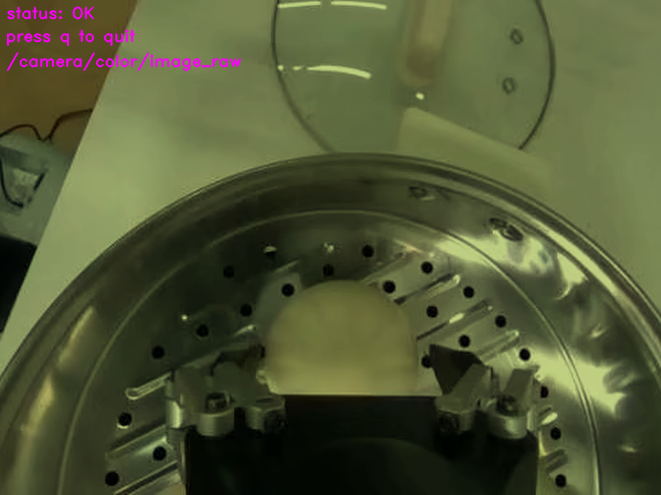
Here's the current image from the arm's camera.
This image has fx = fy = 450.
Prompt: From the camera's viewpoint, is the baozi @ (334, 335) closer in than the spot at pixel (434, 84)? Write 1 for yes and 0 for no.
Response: 1

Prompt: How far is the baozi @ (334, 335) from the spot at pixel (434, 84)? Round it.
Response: ~11 inches.

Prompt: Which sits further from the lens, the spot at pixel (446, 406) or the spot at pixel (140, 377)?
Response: The spot at pixel (140, 377).

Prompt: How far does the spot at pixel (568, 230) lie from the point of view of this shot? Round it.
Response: ~8 inches.

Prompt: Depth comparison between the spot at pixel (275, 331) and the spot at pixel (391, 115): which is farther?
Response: The spot at pixel (391, 115).

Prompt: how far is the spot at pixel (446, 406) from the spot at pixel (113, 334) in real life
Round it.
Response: ~6 inches.

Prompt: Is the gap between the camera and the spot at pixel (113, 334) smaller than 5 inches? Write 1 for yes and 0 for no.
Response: 0

